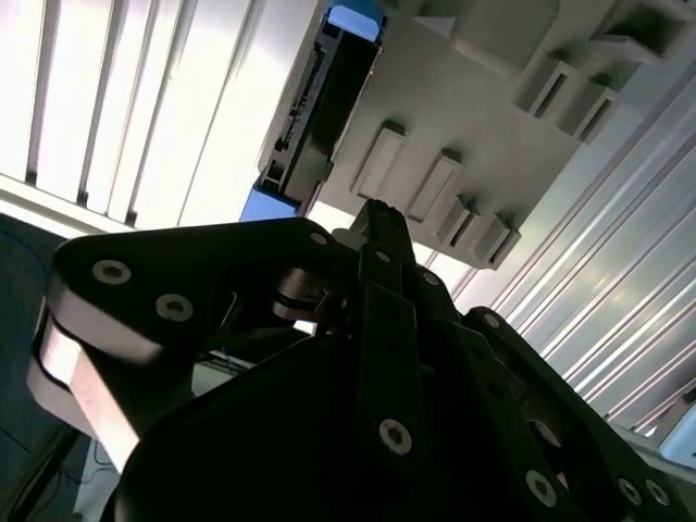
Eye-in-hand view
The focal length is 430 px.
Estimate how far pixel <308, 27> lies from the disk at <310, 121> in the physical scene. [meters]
0.15 m
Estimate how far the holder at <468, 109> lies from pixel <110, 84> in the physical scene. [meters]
0.25 m
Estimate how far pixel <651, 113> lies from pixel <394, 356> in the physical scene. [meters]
0.33 m
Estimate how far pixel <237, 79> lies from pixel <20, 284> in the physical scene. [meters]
1.46 m
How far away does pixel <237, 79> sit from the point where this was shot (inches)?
I'd estimate 12 in.
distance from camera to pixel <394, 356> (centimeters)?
I'd estimate 8 cm.
